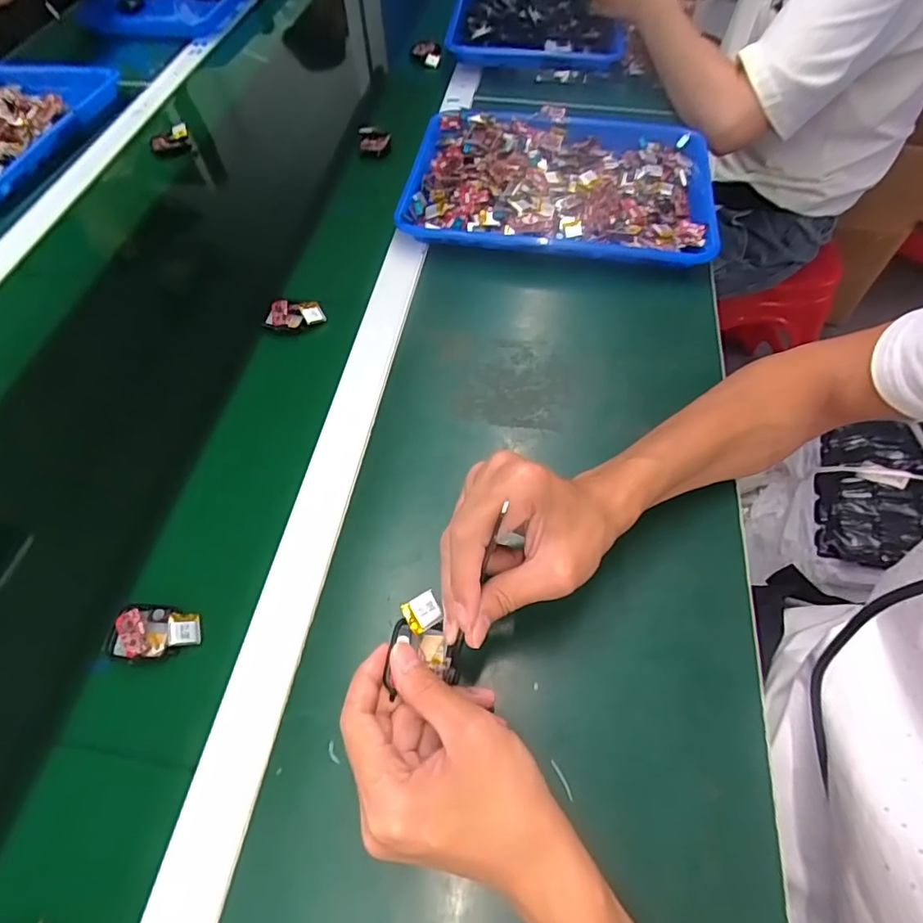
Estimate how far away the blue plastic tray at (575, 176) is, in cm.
60.9
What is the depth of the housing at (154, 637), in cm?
36.2
